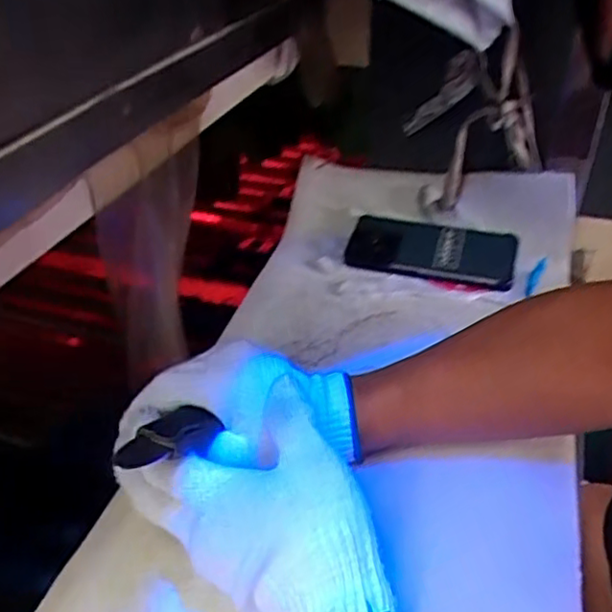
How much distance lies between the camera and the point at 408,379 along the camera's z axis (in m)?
0.452

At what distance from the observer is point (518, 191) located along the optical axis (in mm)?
656

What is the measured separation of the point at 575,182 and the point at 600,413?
0.926ft

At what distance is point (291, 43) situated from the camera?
582 mm

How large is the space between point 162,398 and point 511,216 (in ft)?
1.377

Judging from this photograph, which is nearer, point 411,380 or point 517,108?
point 411,380

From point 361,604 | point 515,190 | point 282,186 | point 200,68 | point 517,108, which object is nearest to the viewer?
point 361,604

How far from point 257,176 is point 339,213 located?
233 millimetres

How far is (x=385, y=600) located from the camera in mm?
324

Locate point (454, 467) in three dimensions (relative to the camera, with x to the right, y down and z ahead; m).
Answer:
(0.106, 0.116, 0.467)

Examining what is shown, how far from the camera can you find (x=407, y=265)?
64.7 centimetres

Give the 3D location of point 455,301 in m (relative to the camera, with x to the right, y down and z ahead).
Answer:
(0.141, -0.004, 0.616)

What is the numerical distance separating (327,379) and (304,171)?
0.352 m

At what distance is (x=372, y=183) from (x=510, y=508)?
1.271 ft

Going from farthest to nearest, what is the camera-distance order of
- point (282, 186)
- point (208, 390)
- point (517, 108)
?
point (282, 186) > point (517, 108) > point (208, 390)

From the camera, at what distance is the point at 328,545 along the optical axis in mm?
332

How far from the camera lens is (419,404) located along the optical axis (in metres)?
0.445

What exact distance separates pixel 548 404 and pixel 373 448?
12.2cm

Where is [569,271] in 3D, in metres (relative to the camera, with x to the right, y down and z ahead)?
(0.262, -0.034, 0.647)

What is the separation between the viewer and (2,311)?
410 mm

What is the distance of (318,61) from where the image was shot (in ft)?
2.202

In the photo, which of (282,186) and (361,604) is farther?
(282,186)

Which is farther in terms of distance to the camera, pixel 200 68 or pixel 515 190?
pixel 515 190
